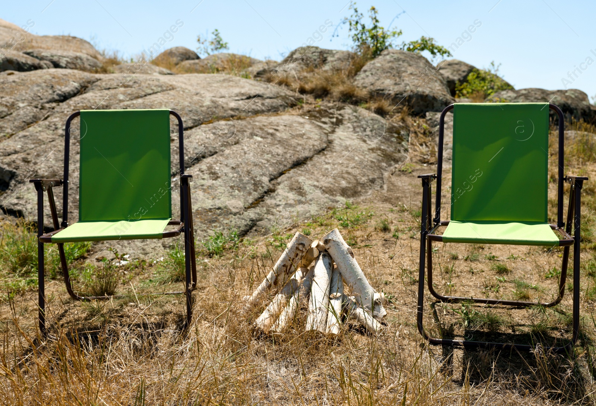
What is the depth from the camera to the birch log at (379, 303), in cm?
255.5
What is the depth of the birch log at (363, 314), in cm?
243.6
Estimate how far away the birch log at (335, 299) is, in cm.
248.0
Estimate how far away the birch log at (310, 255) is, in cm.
270.3
